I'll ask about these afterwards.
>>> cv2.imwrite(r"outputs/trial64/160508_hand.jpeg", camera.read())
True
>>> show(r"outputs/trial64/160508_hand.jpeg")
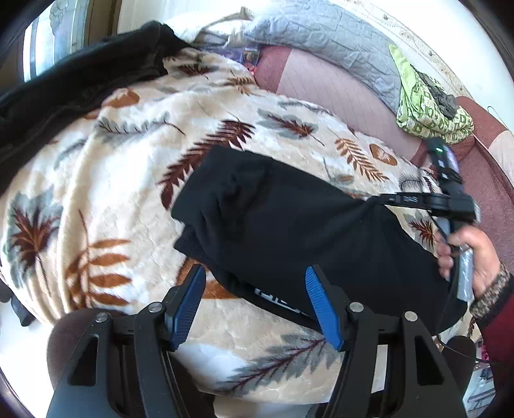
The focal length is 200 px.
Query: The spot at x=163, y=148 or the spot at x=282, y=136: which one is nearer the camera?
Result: It's the spot at x=163, y=148.
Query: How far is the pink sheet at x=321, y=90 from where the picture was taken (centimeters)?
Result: Estimated at 53.5 cm.
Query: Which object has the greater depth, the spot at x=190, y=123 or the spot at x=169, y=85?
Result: The more distant is the spot at x=169, y=85.
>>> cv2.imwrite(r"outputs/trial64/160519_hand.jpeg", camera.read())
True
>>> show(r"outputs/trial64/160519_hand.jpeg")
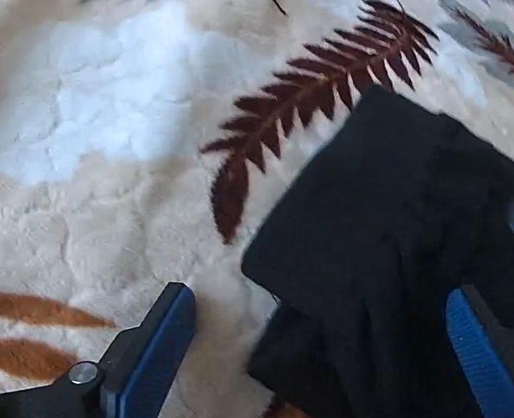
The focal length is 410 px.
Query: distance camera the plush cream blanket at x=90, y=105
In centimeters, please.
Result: The depth is 14.1 cm.
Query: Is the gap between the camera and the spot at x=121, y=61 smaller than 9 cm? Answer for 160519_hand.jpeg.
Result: no
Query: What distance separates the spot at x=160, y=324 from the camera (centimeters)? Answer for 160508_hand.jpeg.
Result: Maybe 6.4 cm.
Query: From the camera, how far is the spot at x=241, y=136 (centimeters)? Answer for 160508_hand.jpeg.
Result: About 30.6 cm.
